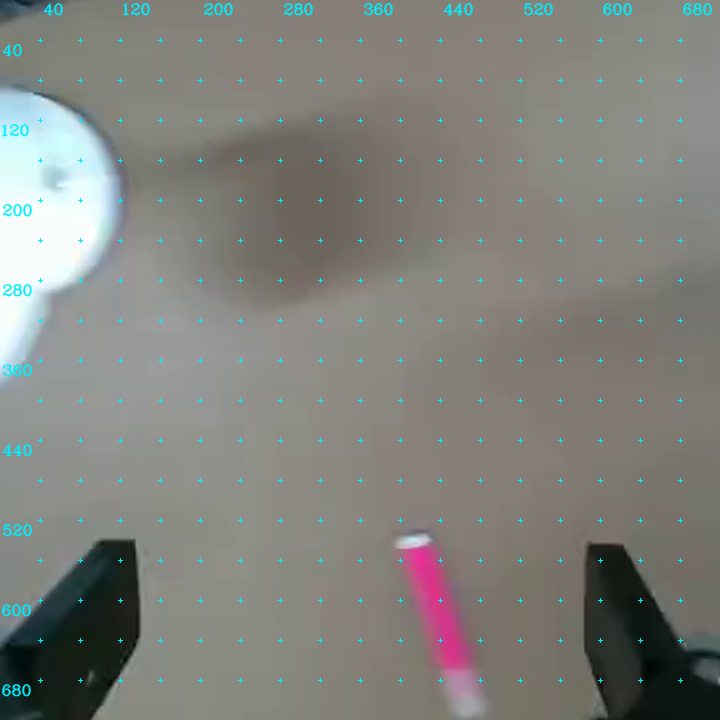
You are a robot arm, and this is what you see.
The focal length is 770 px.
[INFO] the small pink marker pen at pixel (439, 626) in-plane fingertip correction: 3 centimeters right, 22 centimeters down
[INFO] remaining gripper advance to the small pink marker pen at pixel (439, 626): 35 centimeters
